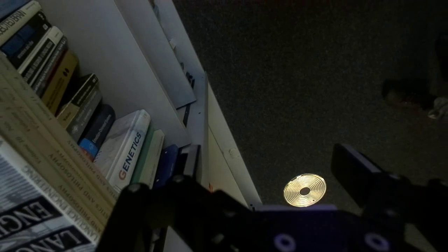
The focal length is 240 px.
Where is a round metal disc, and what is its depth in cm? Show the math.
Position in the image: (307, 181)
Opposite edges: (285, 198), (325, 182)
Size in pixels = sqrt((325 - 285)^2 + (198 - 182)^2) = 43 px
Real size ≈ 31.3 cm
Distance from the camera = focal length * real size / size in pixels = 240 * 31.3 / 43 = 174.7 cm
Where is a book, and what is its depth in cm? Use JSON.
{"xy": [117, 156], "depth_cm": 42.7}
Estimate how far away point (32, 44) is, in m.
0.420
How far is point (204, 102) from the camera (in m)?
0.905
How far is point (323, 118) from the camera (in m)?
1.522
